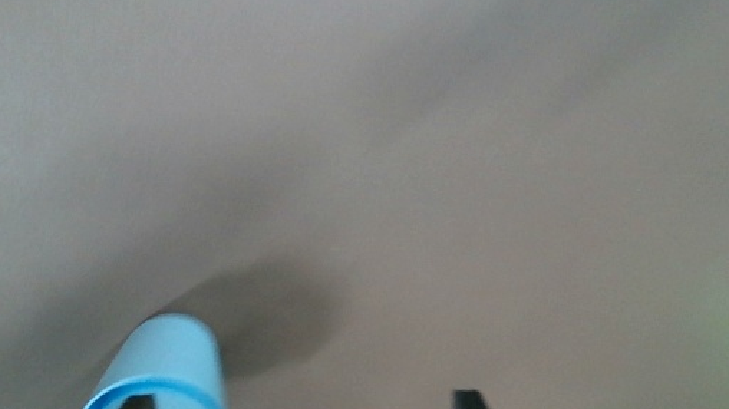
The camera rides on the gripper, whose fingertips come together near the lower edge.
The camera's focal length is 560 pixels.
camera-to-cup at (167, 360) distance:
28.5 cm
